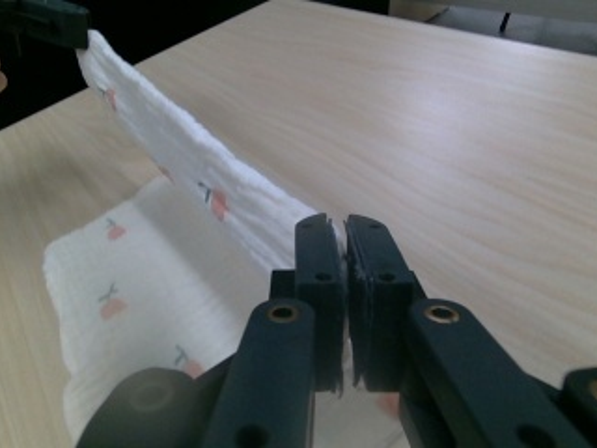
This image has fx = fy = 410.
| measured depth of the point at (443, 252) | 24.4cm |
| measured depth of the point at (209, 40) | 58.3cm |
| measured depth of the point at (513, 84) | 35.1cm |
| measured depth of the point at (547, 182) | 26.5cm |
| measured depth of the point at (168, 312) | 25.4cm |
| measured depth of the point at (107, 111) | 48.7cm |
